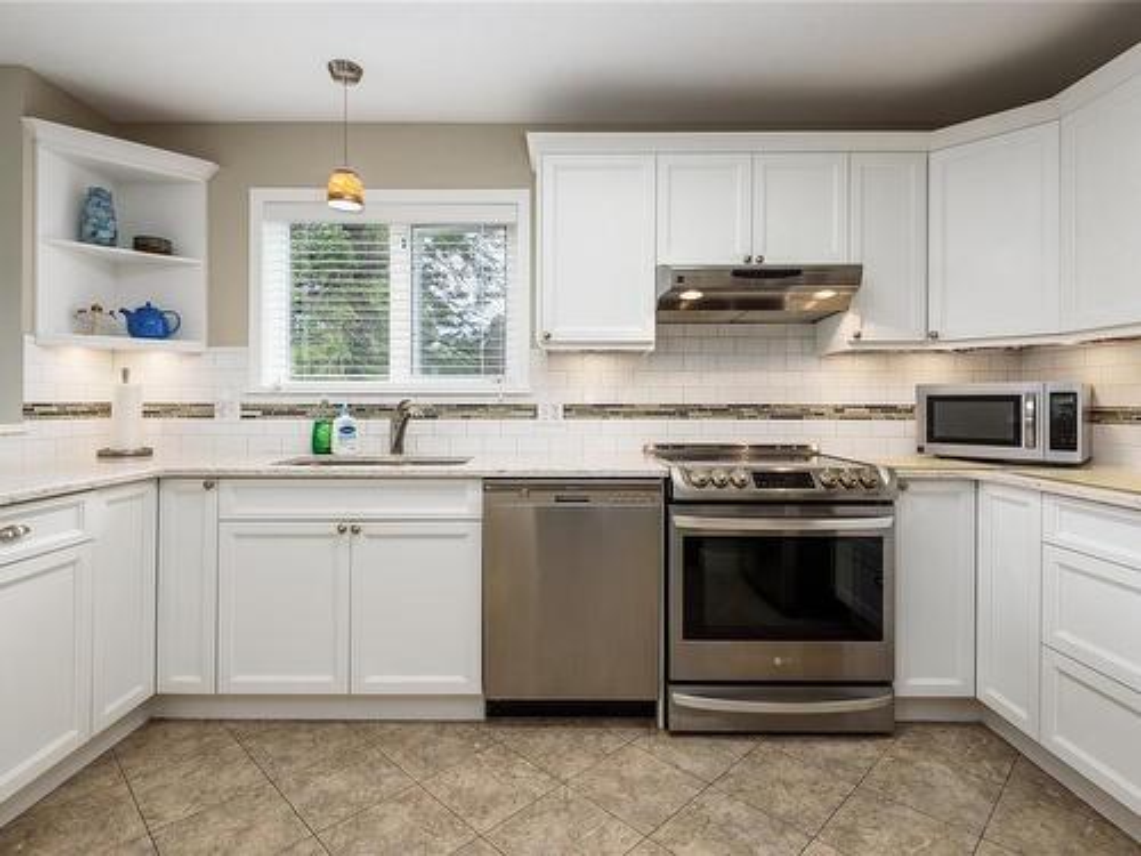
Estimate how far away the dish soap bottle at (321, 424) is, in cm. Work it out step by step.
Edges: (323, 399), (321, 455)
Actual size ≈ 25.9 cm
Size in pixels = √((323 - 321)² + (455 - 399)²) = 56 px
Focal length ≈ 620 px
Distance from the camera = focal length · actual size / size in pixels = 620 · 25.9 / 56 = 286.8 cm
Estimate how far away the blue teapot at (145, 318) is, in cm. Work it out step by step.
Edges: (120, 315), (180, 315)
Actual size ≈ 26.9 cm
Size in pixels = 180 - 120 = 60 px
Distance from the camera = focal length · actual size / size in pixels = 620 · 26.9 / 60 = 278.0 cm
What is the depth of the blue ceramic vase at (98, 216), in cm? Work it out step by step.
Edges: (98, 186), (98, 246)
Actual size ≈ 25.4 cm
Size in pixels = 246 - 186 = 60 px
Distance from the camera = focal length · actual size / size in pixels = 620 · 25.4 / 60 = 262.5 cm
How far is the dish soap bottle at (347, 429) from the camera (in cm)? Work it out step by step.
Edges: (345, 404), (344, 455)
Actual size ≈ 23.5 cm
Size in pixels = √((345 - 344)² + (455 - 404)²) = 51 px
Distance from the camera = focal length · actual size / size in pixels = 620 · 23.5 / 51 = 285.7 cm
